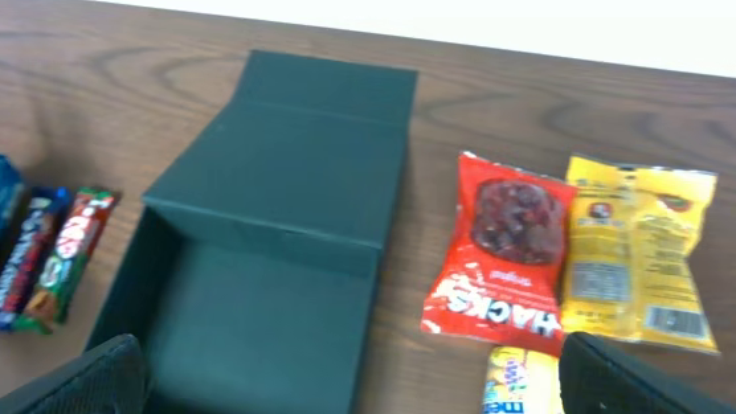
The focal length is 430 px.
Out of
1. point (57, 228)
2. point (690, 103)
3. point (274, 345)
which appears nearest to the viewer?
point (274, 345)

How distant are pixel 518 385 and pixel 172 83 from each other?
464mm

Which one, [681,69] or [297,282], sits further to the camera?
[681,69]

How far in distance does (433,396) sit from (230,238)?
0.22 metres

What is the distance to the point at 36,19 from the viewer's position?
1.738 feet

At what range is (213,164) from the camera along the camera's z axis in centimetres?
38.2

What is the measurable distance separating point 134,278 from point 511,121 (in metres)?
0.40

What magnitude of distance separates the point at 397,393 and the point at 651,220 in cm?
26.2

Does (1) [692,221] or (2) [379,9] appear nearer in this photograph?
(1) [692,221]

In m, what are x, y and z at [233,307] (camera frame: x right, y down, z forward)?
(-0.121, 0.091, 0.380)

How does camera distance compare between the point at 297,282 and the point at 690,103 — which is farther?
the point at 690,103

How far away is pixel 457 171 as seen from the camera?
44.0 centimetres

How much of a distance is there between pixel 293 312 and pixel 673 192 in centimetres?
35.4

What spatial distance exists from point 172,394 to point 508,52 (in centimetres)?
49.4

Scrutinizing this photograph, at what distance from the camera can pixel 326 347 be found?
368 millimetres

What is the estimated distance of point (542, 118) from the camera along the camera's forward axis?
467 mm

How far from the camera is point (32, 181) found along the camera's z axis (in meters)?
0.43

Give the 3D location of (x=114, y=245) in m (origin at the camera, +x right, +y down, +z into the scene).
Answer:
(-0.248, 0.038, 0.406)

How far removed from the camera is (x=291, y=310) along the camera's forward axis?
380 millimetres

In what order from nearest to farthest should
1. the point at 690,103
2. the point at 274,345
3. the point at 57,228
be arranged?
1. the point at 274,345
2. the point at 57,228
3. the point at 690,103

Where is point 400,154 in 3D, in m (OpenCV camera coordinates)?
(0.031, -0.051, 0.420)

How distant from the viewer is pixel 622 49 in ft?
1.62

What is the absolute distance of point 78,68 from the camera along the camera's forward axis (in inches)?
19.52
